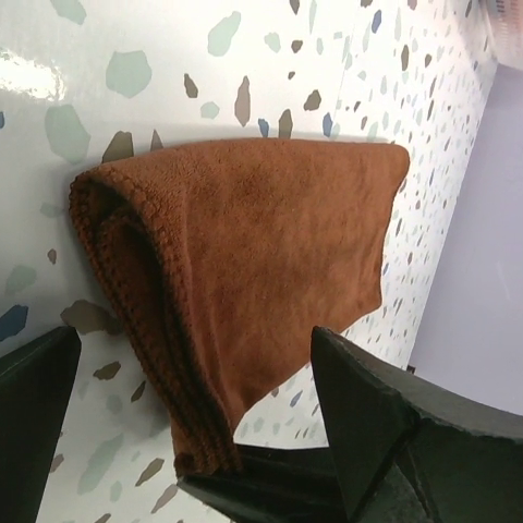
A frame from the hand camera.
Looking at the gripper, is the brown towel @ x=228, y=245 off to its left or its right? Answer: right
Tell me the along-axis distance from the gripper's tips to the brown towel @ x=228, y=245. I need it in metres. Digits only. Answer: 0.049
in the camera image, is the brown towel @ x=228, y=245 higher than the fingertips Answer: yes
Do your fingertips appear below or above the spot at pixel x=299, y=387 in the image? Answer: above
